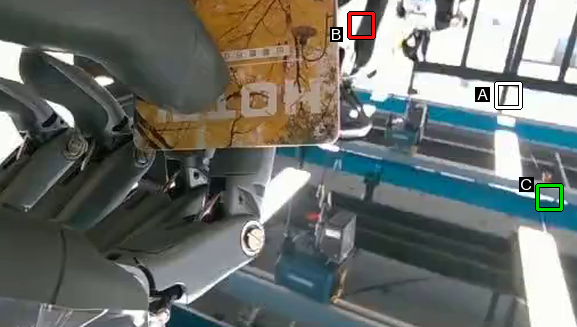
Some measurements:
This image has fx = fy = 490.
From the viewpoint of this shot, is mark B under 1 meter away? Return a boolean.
False
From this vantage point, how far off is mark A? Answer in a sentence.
The depth is 7.48 meters.
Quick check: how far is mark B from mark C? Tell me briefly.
Looks like 2.95 meters.
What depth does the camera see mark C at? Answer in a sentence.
It's roughly 4.04 meters from the lens.
